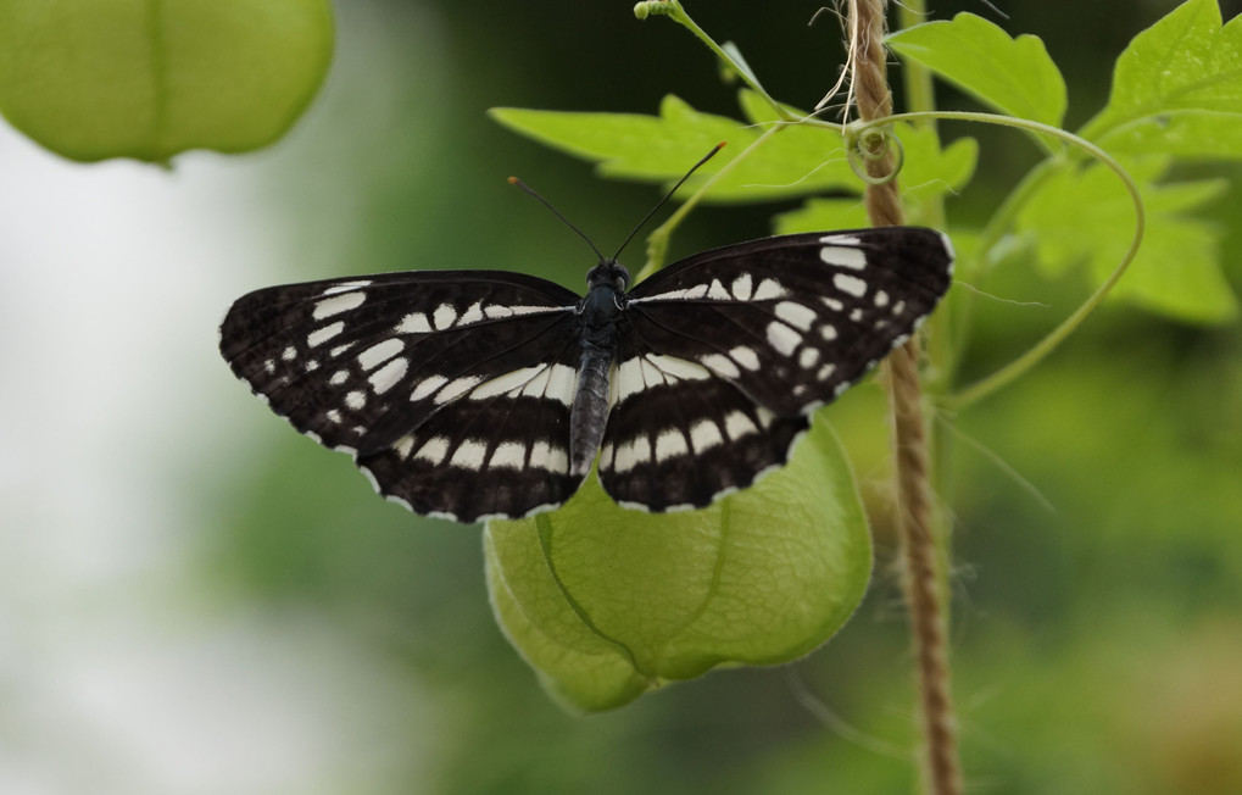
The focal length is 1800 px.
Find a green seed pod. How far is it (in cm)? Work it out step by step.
Pixel: (681, 582)
Edges: (503, 622), (868, 537)
Size in the image = sqrt((868 - 503)^2 + (622 - 537)^2) = 375 px
Actual size: about 2.8 cm
Depth = focal length * actual size / size in the image = 1800 * 2.8 / 375 = 13.4 cm
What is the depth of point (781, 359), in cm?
13.1
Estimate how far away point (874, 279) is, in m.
0.127
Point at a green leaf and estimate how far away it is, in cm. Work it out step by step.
Pixel: (703, 132)
Edges: (495, 117), (972, 170)
Size in the image = sqrt((972 - 495)^2 + (170 - 117)^2) = 480 px
Actual size: about 4.0 cm
Depth = focal length * actual size / size in the image = 1800 * 4.0 / 480 = 15.0 cm
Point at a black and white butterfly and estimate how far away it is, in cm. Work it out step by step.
Pixel: (583, 367)
Edges: (260, 396), (920, 322)
Size in the image = sqrt((920 - 260)^2 + (396 - 322)^2) = 664 px
Actual size: about 5.1 cm
Depth = focal length * actual size / size in the image = 1800 * 5.1 / 664 = 13.8 cm
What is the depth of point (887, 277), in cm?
12.6
